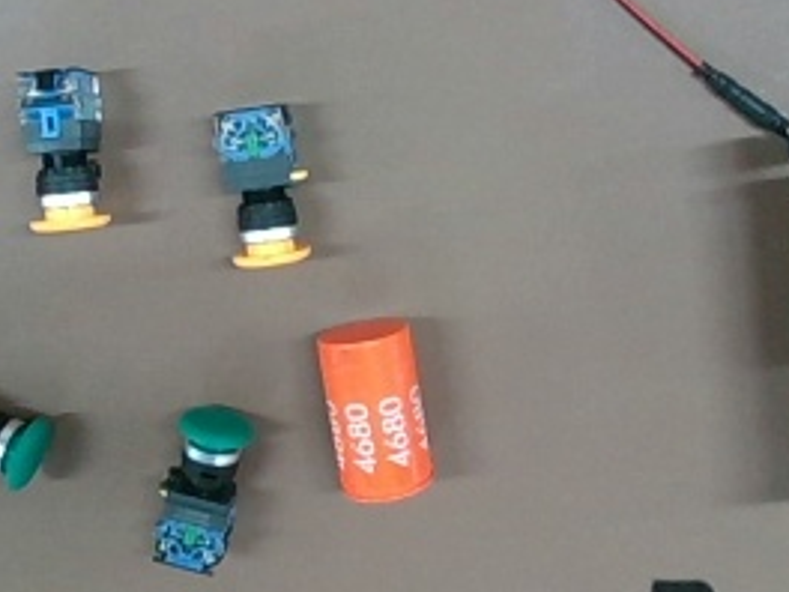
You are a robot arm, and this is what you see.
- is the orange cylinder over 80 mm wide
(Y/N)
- N
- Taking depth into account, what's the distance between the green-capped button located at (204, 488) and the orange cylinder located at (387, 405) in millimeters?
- roughly 107 mm
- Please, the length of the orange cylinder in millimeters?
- roughly 87 mm
